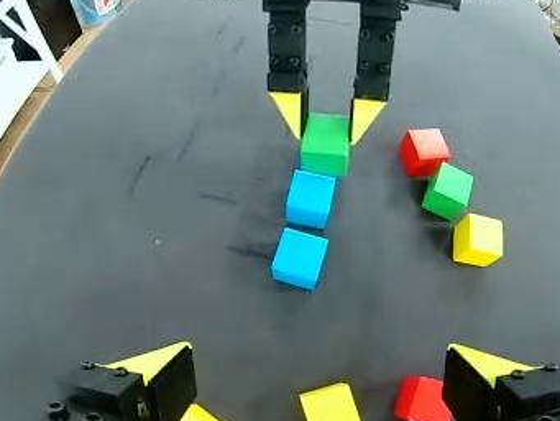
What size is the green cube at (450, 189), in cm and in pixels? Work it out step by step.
Physical size ≈ 3.9 cm
Edge pixels: (439, 214), (459, 170)
Size in pixels = √((459 − 439)² + (214 − 170)²) = 48 px
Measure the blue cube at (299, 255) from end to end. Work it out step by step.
Physical size ≈ 3.3 cm
Edge pixels: (291, 283), (306, 234)
Size in pixels = √((306 − 291)² + (283 − 234)²) = 51 px
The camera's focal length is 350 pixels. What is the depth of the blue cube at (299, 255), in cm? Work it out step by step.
Depth = focal length × physical size ÷ size in pixels = 350 × 3.3 ÷ 51 = 22.6 cm
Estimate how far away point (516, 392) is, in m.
0.061
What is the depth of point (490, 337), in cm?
23.9
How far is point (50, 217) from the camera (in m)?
0.244
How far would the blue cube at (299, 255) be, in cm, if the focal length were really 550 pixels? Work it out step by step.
Depth = focal length × physical size ÷ size in pixels = 550 × 3.3 ÷ 51 = 35.6 cm
